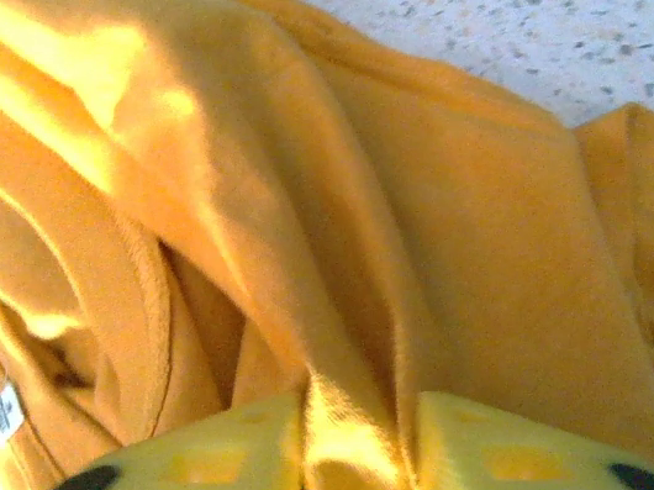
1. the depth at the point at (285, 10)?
About 151 millimeters.
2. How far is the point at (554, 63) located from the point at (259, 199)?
About 92 millimeters.
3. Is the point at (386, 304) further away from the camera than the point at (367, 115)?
No.
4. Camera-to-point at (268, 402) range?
About 86 millimeters.
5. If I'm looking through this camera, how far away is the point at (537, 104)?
About 134 millimeters.
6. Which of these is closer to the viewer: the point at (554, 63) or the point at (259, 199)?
The point at (259, 199).
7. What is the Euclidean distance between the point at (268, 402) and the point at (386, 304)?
About 35 millimeters.
